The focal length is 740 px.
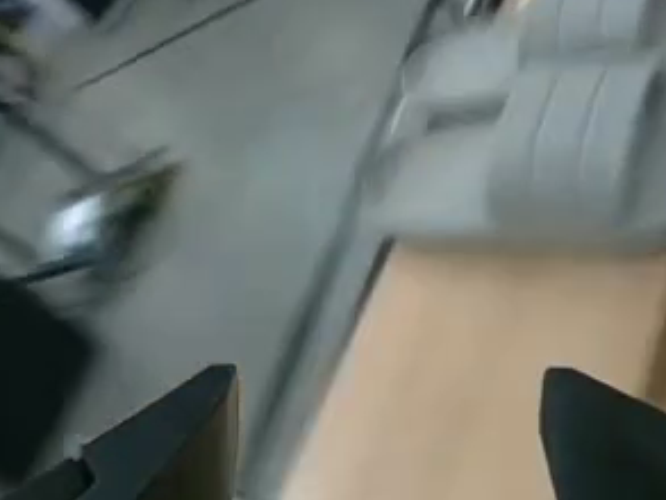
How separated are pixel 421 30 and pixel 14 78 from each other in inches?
68.49

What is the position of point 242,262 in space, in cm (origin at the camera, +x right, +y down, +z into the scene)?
(-31.5, 4.4, 254.6)

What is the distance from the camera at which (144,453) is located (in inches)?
2.94

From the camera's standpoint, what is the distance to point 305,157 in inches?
104.57

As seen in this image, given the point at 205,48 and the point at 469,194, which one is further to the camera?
the point at 205,48

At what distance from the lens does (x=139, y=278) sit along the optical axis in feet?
9.795

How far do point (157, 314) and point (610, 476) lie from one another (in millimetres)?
2739

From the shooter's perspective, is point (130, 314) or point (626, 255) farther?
point (130, 314)

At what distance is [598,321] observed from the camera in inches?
14.57

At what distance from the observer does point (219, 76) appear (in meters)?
3.647

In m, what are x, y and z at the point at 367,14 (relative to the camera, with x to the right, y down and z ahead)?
(0.134, -0.937, 2.959)

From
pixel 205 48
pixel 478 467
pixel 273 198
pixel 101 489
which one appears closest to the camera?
pixel 101 489

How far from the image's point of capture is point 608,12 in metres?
0.415

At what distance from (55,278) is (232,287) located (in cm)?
119.3

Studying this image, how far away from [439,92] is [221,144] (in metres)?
2.735

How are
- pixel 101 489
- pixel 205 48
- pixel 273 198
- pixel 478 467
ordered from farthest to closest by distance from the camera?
pixel 205 48
pixel 273 198
pixel 478 467
pixel 101 489

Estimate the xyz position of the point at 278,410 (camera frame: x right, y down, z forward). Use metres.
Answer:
(-0.149, 0.435, 1.986)

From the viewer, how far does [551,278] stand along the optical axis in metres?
0.407

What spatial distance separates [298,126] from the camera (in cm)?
281.6

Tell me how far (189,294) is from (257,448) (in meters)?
0.852

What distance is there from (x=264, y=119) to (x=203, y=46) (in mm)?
1221

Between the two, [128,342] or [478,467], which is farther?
[128,342]

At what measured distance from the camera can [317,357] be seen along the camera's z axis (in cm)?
200.1
